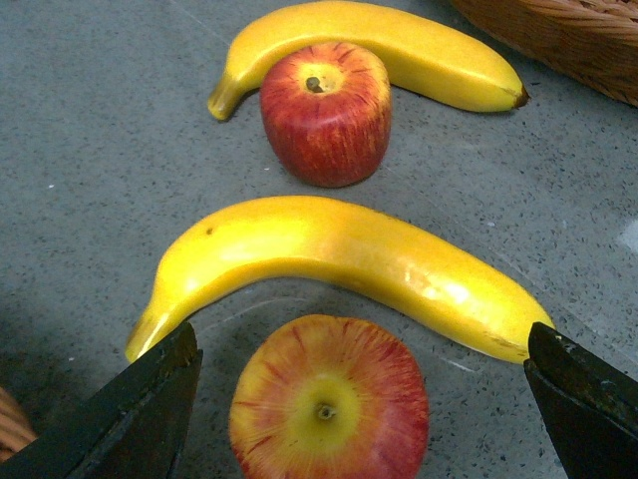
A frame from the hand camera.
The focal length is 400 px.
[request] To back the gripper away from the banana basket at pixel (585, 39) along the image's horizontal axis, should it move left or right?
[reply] left
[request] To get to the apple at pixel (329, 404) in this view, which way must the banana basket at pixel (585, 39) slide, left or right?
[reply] left
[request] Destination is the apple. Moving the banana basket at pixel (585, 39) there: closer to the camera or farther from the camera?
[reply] closer
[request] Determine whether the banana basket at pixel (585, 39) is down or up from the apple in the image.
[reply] up
